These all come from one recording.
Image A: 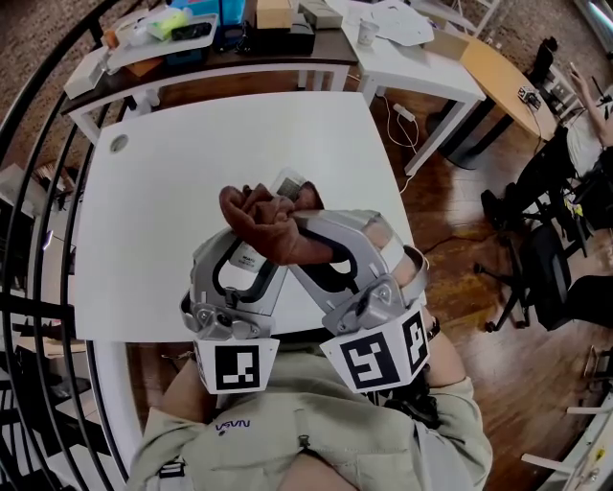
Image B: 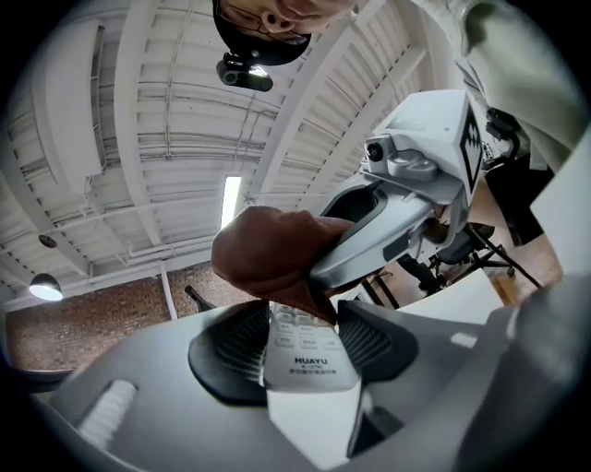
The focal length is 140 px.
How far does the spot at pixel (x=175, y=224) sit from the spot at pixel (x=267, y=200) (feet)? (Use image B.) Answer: approx. 6.5 feet
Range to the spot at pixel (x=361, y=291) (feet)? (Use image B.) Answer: approx. 3.3 feet
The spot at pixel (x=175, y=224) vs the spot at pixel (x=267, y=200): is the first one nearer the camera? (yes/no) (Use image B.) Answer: yes
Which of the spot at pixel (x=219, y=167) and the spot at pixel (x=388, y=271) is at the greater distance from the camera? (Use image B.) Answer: the spot at pixel (x=388, y=271)
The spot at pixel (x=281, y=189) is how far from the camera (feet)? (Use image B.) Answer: approx. 10.2 feet
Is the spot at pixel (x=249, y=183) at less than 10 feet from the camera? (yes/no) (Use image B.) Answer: yes
